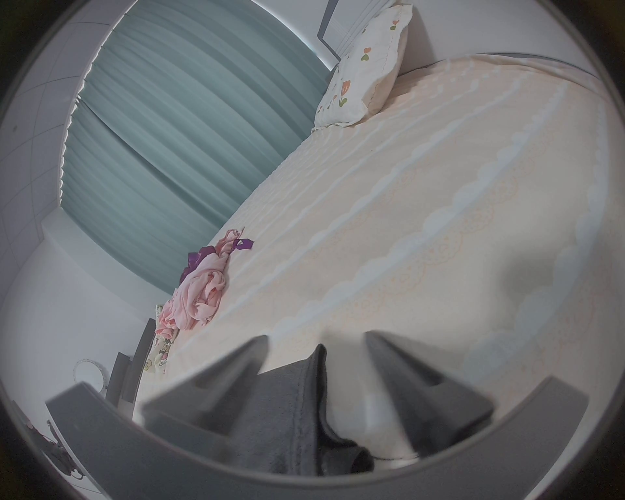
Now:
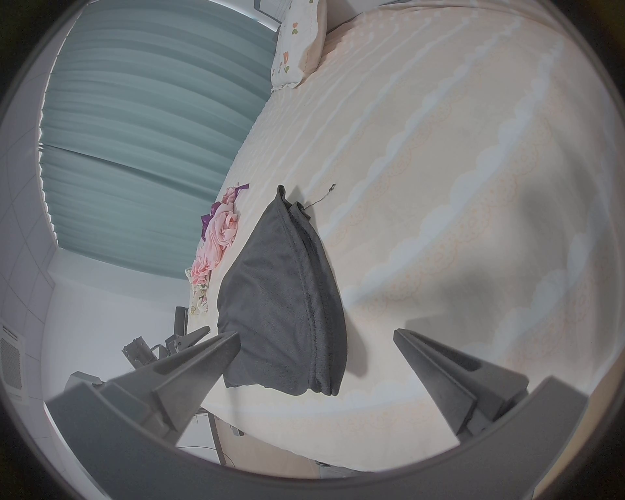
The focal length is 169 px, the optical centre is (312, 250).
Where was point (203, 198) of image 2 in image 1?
[211, 221]
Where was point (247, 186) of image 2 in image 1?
[250, 244]
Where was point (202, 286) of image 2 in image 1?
[166, 341]
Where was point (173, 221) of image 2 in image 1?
[174, 233]
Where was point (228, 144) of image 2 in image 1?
[253, 174]
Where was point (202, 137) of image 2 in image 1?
[228, 159]
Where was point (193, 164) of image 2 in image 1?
[210, 183]
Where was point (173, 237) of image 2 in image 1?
[169, 249]
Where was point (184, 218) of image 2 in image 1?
[185, 234]
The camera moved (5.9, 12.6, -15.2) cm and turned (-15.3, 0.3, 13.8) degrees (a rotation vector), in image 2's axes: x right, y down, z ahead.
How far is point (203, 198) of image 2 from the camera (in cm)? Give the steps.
Same point in image 1: (211, 221)
Lens distortion: too large to triangulate
Estimated depth ≈ 155.5 cm
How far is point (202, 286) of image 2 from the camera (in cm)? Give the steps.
Same point in image 1: (166, 341)
Lens distortion: too large to triangulate
Estimated depth ≈ 61.7 cm
